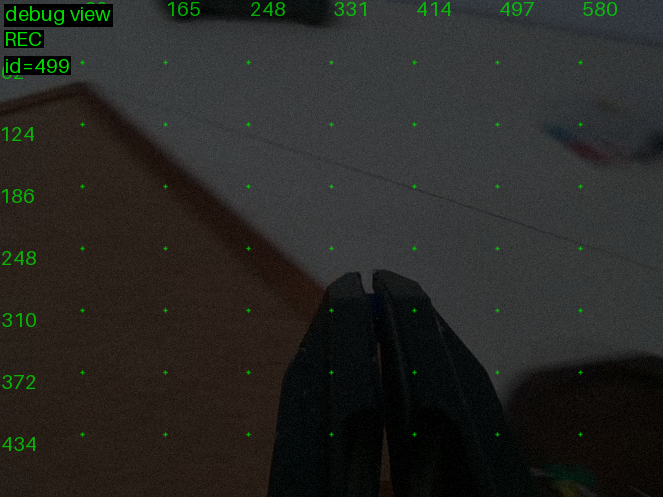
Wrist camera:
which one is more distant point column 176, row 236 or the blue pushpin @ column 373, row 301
point column 176, row 236
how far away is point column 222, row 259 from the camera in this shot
~21.2cm
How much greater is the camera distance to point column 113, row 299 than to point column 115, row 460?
~4.8cm
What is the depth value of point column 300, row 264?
~21.3cm
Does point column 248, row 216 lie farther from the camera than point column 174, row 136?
no
